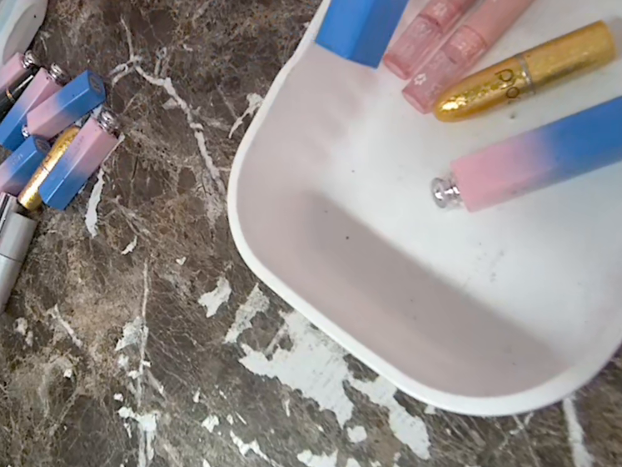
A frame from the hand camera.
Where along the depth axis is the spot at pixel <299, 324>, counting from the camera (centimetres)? 31.1 centimetres
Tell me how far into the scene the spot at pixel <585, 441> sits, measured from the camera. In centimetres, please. 25.6 centimetres
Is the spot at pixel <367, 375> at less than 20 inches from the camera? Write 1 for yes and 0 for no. 1
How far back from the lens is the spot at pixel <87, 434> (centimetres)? 34.9 centimetres
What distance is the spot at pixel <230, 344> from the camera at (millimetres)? 325 millimetres
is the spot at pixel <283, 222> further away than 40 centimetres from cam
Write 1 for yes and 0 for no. 0
